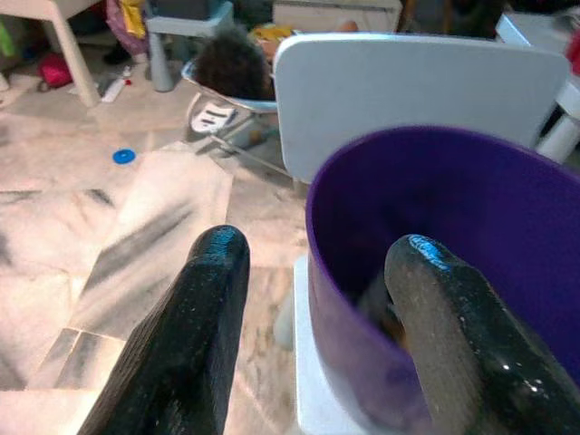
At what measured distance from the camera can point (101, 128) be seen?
127.4 cm

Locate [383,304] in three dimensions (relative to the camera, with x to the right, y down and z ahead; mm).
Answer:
(119, 113, 479)

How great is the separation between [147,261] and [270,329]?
1.159 ft

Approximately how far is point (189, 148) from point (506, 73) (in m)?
0.982

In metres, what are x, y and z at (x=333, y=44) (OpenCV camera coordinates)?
(0.048, -0.200, 0.427)

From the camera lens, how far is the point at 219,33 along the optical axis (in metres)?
0.877

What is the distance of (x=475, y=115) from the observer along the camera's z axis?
479 millimetres

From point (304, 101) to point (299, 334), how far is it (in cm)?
31.9

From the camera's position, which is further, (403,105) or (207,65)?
(207,65)

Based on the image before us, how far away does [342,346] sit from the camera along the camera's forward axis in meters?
0.282

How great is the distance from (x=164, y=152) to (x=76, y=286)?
51.2cm

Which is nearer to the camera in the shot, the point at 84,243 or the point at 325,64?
the point at 325,64

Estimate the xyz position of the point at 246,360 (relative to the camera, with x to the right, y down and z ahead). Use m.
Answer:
(-0.095, 0.304, 0.784)

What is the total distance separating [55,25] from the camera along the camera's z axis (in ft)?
3.862

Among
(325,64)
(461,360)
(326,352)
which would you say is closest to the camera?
(461,360)

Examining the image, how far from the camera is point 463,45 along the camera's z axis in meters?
0.431

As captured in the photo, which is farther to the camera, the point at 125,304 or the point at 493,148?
the point at 125,304

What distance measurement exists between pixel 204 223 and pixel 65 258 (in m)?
0.347

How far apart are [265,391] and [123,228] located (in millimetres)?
561

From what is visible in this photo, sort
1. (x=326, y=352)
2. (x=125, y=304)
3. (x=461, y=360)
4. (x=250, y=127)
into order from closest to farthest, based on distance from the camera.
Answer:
(x=461, y=360), (x=326, y=352), (x=125, y=304), (x=250, y=127)

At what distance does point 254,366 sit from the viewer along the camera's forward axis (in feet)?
2.547

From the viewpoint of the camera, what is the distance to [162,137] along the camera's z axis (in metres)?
1.256

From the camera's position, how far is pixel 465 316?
0.065m
